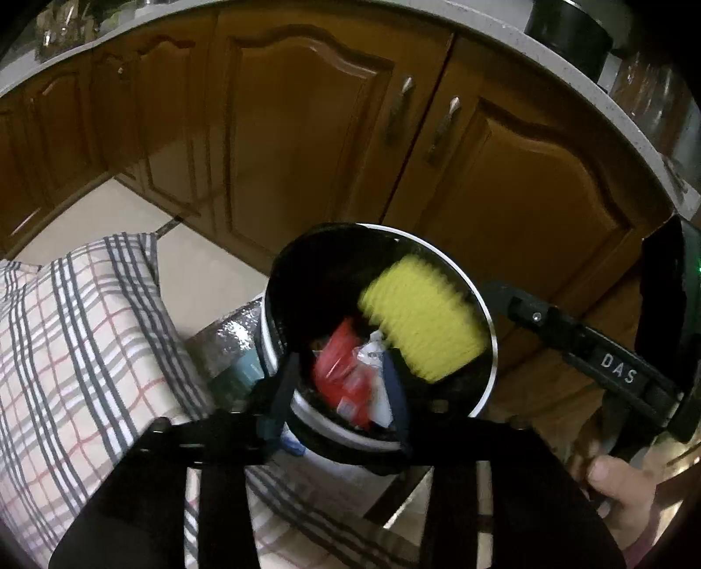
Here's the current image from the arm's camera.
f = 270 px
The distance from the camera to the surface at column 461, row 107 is 11.2 inches.
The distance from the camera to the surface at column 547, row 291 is 15.7 inches.
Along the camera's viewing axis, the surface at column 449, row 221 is 16.5 inches out.
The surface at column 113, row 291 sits 7.0 inches from the camera.
